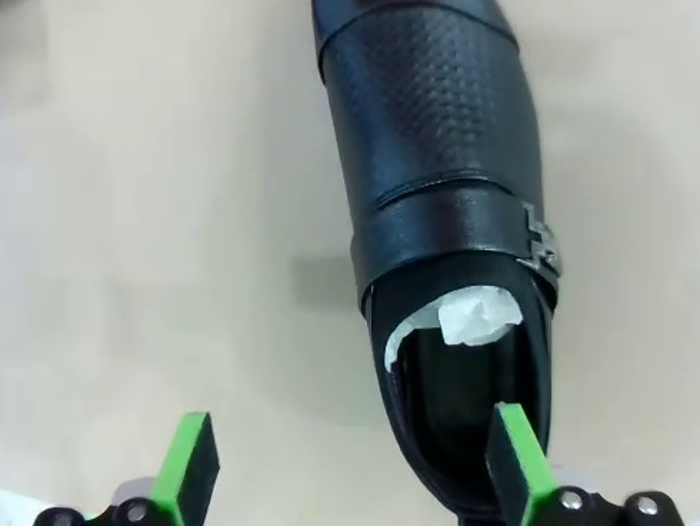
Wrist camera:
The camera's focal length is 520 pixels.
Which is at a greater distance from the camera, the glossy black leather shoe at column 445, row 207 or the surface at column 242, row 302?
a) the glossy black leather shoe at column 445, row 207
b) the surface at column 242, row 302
b)
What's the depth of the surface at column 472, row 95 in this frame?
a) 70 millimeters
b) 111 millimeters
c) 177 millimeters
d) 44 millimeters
c)
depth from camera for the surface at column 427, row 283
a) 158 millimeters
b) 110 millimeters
a)
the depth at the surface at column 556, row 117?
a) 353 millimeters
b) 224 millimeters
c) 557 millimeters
b)
